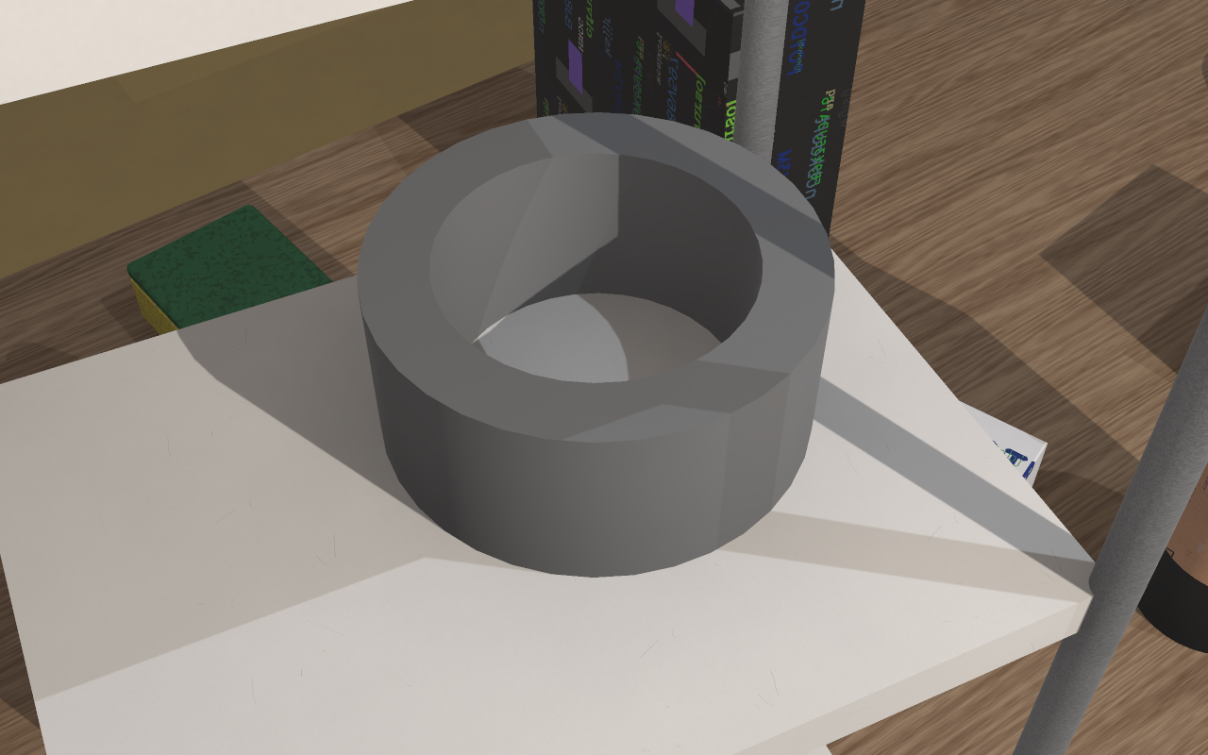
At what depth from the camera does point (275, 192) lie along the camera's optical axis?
2.510 ft

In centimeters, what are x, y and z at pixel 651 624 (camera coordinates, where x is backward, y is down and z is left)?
(-32.4, 5.5, -1.1)

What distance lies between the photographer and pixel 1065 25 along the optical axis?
869mm

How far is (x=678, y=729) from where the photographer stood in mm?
306

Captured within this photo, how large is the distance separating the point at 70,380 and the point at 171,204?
1.38 metres

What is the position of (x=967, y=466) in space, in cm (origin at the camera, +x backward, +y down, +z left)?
(-35.4, 2.2, -8.8)

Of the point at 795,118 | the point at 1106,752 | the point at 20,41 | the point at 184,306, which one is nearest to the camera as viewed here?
the point at 20,41

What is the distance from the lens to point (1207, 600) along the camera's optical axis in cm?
55.8

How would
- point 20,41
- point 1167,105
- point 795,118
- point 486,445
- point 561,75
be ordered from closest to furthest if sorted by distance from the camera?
point 20,41 < point 486,445 < point 795,118 < point 561,75 < point 1167,105

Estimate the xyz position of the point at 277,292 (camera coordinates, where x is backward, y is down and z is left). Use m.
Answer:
(-0.668, -0.039, 0.149)

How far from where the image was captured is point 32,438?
1.179 feet

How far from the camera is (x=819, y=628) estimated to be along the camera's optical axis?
0.32 metres

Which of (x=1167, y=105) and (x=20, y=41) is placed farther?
(x=1167, y=105)

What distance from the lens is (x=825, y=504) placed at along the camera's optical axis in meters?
0.35

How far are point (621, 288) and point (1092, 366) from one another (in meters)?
0.37

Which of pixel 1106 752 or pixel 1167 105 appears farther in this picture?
pixel 1167 105

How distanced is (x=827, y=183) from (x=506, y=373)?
0.35 metres

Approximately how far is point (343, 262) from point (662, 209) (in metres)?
0.39

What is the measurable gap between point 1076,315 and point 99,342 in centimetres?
46.8

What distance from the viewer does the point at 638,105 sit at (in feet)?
2.10

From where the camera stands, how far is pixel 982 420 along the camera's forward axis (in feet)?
1.88

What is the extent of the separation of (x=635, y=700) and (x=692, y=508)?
1.70 inches
